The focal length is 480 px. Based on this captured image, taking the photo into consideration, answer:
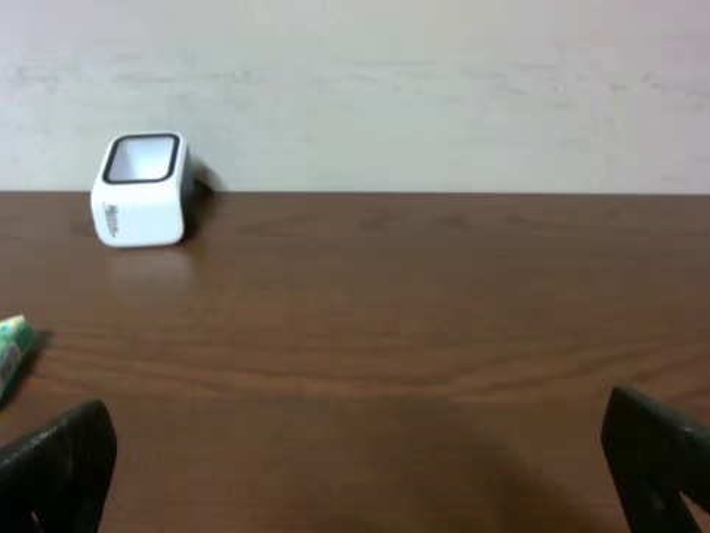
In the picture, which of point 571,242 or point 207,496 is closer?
point 207,496

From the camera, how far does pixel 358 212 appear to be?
22.38 inches

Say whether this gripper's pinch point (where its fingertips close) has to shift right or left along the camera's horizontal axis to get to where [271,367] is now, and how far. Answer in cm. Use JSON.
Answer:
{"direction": "left", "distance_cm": 5.9}

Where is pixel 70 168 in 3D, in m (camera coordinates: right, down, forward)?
(-0.364, -0.126, 0.605)

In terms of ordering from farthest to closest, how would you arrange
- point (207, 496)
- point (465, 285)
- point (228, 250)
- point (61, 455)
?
1. point (228, 250)
2. point (465, 285)
3. point (207, 496)
4. point (61, 455)

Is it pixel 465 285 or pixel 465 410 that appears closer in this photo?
pixel 465 410

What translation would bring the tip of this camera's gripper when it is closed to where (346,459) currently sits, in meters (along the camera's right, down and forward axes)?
(-0.003, 0.078, 0.186)

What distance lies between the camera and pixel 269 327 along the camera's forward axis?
0.39m

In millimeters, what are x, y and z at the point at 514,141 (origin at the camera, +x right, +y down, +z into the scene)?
(190, -150, 575)

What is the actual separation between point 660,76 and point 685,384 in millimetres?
375

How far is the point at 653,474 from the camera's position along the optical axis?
0.268 ft

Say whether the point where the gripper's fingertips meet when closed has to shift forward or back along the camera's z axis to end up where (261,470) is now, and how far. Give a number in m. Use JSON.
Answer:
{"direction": "forward", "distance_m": 0.179}

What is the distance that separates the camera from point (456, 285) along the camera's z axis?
1.430 feet

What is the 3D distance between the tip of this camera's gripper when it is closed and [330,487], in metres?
0.19

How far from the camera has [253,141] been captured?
58.2 centimetres

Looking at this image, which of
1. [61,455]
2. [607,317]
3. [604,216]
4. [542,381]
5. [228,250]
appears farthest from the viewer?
[604,216]

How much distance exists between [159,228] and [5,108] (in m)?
0.28

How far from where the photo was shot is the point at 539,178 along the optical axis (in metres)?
0.60

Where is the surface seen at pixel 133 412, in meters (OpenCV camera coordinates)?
(-0.145, 0.095, 0.311)

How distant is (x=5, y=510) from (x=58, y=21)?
2.007 feet

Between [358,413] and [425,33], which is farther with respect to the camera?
[425,33]

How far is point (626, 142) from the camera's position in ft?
1.88

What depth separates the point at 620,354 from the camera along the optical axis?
35.6 cm

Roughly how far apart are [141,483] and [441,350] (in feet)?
0.71

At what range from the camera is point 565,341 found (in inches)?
14.52

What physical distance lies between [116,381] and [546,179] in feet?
1.71

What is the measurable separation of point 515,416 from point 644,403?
0.24 meters
